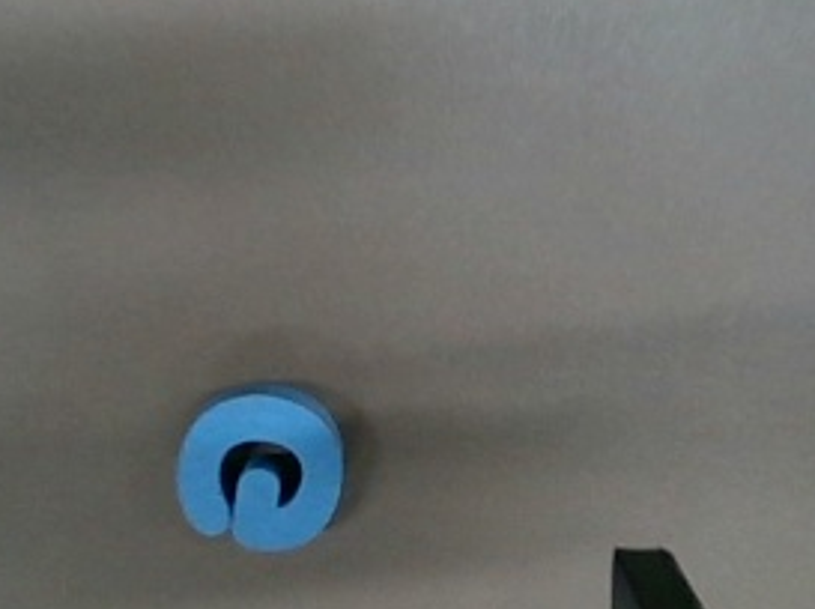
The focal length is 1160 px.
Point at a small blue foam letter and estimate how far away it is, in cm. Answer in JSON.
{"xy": [255, 470], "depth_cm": 21.5}
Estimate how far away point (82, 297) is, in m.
0.222
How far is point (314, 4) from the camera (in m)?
0.213
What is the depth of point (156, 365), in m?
0.224
